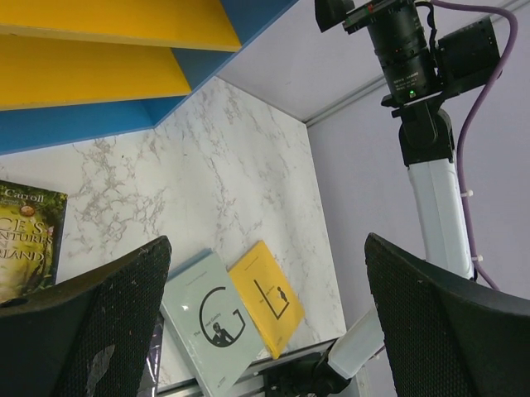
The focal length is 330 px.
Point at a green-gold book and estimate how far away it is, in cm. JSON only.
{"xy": [31, 211], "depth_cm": 43.5}
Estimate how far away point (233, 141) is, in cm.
83.6
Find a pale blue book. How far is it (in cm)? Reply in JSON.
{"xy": [209, 322], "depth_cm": 56.9}
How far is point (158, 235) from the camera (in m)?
0.59
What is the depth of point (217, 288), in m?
0.61
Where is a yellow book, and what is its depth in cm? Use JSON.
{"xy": [273, 305], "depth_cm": 72.6}
